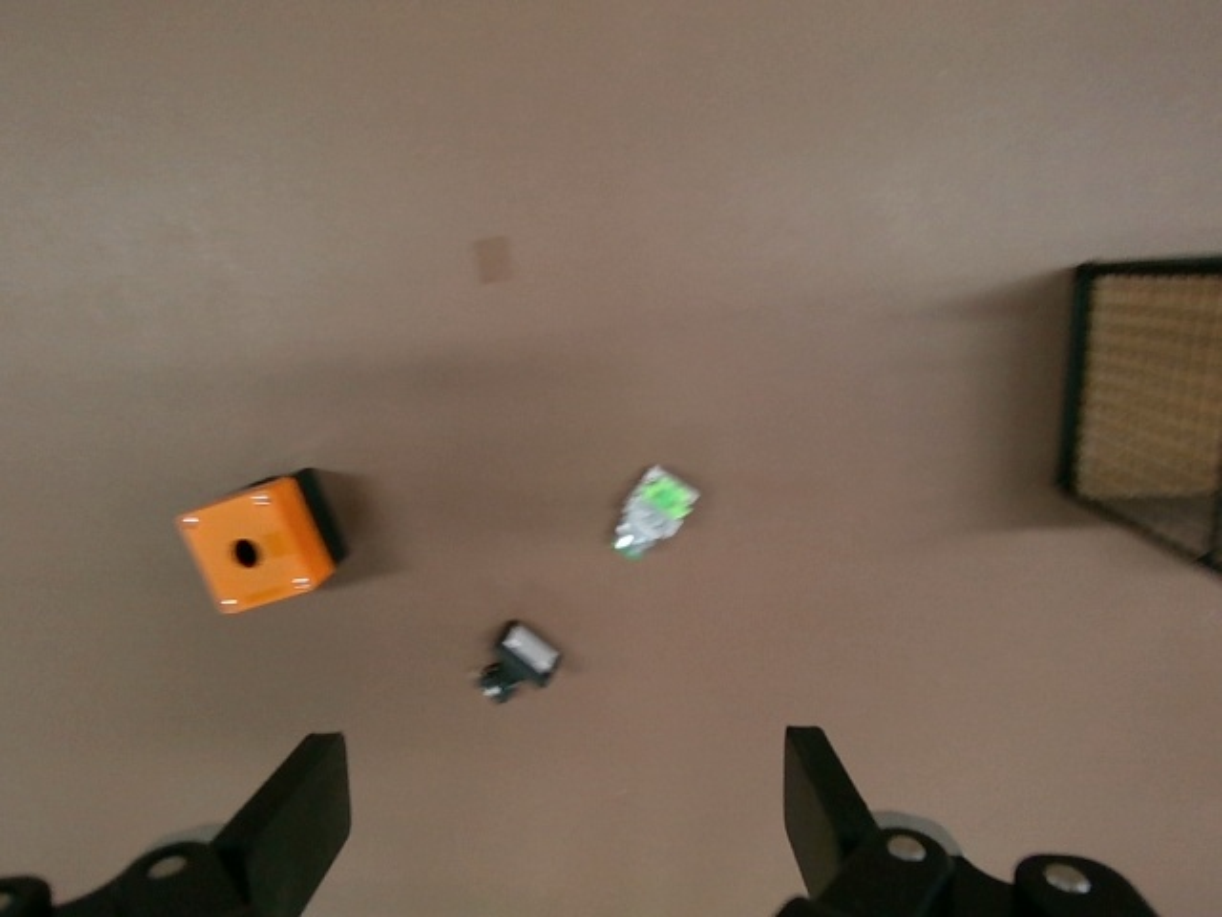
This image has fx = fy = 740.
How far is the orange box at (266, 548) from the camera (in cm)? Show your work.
Physical span ~ 8.2 cm
Endpoints: (242, 489), (287, 598)
Apparent span = sqrt((287 - 242)**2 + (598 - 489)**2) = 118 px
Depth = focal length * physical span / apparent span = 740 * 8.2 / 118 = 51.4 cm
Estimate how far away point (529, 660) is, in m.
0.553
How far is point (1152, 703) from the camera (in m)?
0.561
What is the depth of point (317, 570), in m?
0.520
